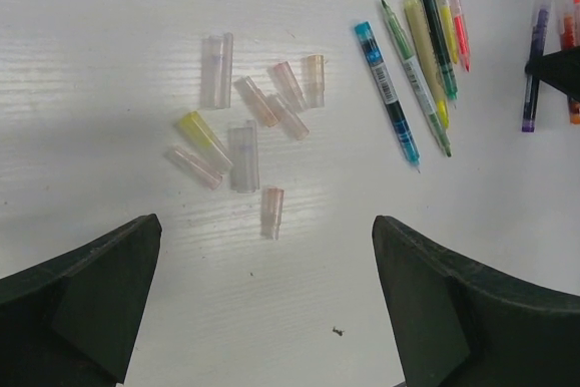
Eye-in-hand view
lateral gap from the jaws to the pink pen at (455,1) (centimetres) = right by 14.0
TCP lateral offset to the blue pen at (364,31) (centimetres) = right by 6.2
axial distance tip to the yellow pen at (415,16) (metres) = 0.186
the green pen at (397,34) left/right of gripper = right
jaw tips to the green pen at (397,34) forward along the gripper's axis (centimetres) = 17.3
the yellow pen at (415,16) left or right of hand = right
